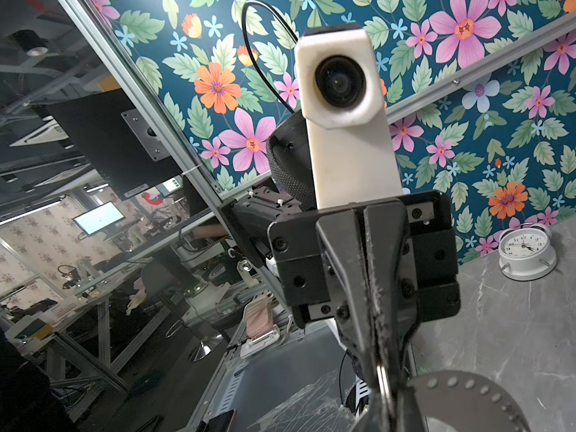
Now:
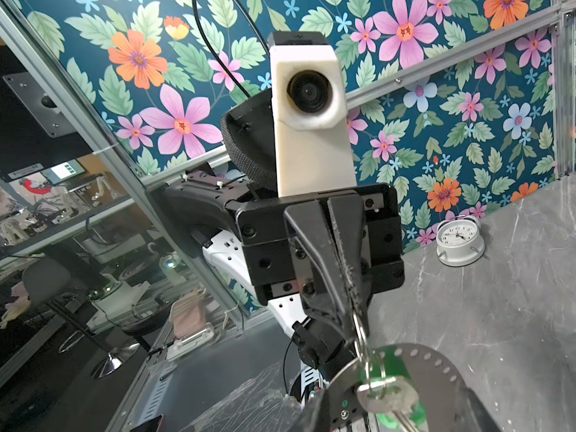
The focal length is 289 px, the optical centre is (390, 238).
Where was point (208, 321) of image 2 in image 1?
[275, 323]
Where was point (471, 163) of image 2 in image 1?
[539, 164]
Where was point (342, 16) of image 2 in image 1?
[398, 23]
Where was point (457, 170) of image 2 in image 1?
[523, 173]
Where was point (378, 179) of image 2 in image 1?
[434, 186]
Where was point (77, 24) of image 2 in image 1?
[171, 63]
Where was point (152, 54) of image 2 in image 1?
[227, 81]
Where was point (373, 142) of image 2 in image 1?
[429, 148]
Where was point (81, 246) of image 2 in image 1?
[176, 252]
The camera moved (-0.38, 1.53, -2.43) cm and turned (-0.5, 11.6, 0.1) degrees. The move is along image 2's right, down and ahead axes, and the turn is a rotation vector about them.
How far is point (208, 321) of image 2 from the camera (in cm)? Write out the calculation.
Match in image 1: (275, 323)
Lens distortion: small
Corrected for the turn = (275, 323) rotated by (0.5, -11.6, -0.1) degrees = (201, 330)
Shift in y = 330 − 321 = 9 px, too small to triangulate
Depth ≈ 79.8 cm
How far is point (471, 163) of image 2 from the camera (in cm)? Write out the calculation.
Match in image 1: (539, 164)
Lens distortion: small
Corrected for the turn = (539, 164) rotated by (0.5, -11.6, -0.1) degrees = (471, 167)
Shift in y = 167 − 163 = 4 px, too small to triangulate
Depth ≈ 81.6 cm
